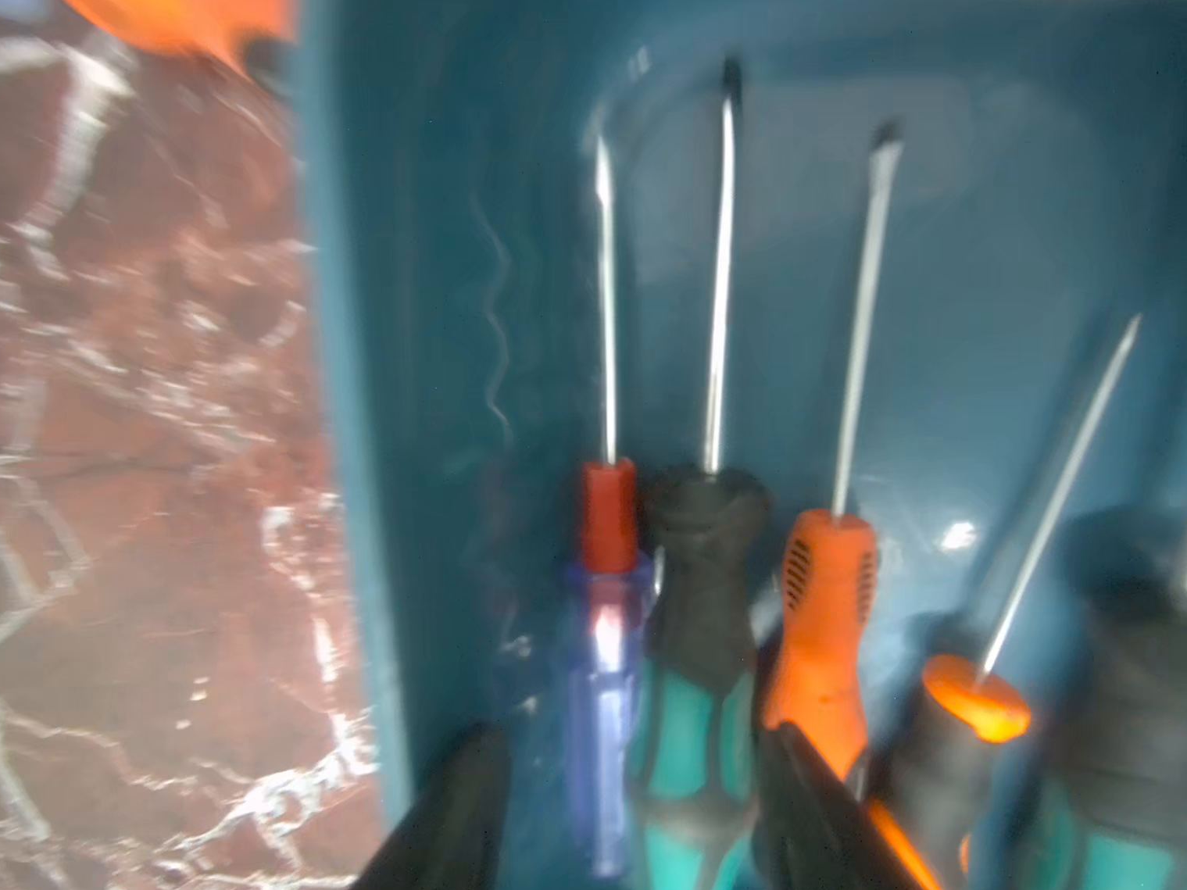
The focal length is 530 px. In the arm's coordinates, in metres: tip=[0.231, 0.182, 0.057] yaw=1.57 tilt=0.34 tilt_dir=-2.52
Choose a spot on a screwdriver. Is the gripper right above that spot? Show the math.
Screwdriver: at (692, 798)
Spot straight below the gripper: (647, 702)
Error right in the image ≈ 0.010 m
Error up in the image ≈ -0.015 m
Image right, in the arm's axes = (cos(yaw), sin(yaw)) = (cos(1.57), sin(1.57)) = (0.001, 1.000)
Image up, in the arm's axes = (-sin(yaw), cos(yaw)) = (-1.000, 0.001)
Move = error right × image right + error up × image up = 0.010 × (0.001, 1.000) + (-0.015) × (-1.000, 0.001) = (0.015, 0.010) m
New position = tip + move = (0.231, 0.182) + (0.015, 0.010) = (0.246, 0.192) m
Distance to move = √(0.015² + 0.010²) = 0.018 m
Lined up (within 0.02 m)? 0.018 < 0.02, so yes
